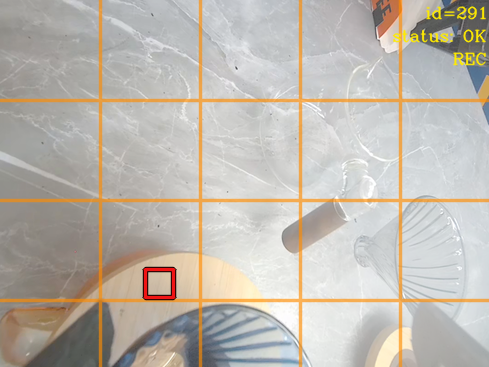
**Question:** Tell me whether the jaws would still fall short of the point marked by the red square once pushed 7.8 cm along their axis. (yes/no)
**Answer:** no

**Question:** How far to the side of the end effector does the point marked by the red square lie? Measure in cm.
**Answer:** left 5.0 cm

